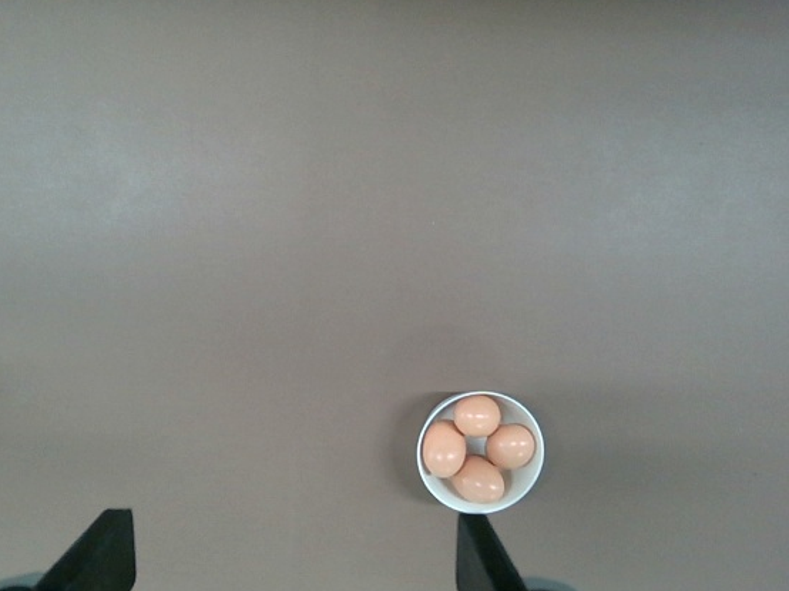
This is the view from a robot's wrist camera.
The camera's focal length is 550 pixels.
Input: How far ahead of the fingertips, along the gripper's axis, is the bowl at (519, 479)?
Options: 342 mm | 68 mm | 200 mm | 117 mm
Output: 342 mm
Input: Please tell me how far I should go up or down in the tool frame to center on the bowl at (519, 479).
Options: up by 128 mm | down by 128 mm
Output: down by 128 mm
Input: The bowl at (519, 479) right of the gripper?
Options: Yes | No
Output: Yes
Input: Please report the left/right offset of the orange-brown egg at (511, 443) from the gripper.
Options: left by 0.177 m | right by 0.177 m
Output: right by 0.177 m
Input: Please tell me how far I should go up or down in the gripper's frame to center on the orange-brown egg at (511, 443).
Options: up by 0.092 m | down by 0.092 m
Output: down by 0.092 m
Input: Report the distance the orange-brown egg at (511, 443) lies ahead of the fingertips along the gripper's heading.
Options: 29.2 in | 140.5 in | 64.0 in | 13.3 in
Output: 13.3 in
